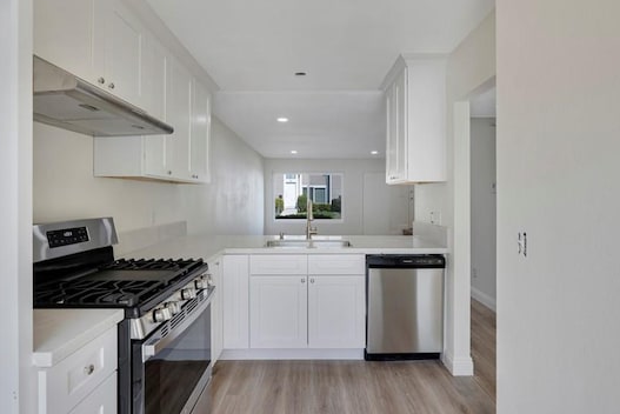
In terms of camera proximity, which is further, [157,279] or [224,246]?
[224,246]

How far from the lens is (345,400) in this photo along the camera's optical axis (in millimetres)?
2256

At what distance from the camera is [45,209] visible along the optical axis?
1569 mm

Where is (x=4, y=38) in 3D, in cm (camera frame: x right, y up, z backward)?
(-67, 37, -76)

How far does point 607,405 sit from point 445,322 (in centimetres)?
193

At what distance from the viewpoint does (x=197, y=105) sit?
290 centimetres

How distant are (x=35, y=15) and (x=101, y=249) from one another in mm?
1120

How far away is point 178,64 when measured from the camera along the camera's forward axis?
2.48 metres

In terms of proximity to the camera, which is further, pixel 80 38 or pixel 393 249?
pixel 393 249

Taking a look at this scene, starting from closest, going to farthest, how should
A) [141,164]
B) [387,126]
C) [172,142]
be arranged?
1. [141,164]
2. [172,142]
3. [387,126]

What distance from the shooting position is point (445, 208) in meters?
2.78

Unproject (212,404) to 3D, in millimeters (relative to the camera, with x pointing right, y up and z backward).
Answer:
(-605, -1218, -2216)

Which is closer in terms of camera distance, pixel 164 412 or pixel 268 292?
pixel 164 412

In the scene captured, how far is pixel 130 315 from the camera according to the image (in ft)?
3.94

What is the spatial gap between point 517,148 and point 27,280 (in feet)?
5.15

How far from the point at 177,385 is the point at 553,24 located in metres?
1.96

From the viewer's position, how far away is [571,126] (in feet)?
3.33

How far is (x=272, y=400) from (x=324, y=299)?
804 millimetres

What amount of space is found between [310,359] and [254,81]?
8.02ft

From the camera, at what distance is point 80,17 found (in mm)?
1432

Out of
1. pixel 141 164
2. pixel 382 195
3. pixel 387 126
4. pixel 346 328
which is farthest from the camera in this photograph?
pixel 382 195

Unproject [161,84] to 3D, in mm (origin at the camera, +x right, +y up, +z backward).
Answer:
(-959, 796, -2238)

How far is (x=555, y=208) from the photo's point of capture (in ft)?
3.57
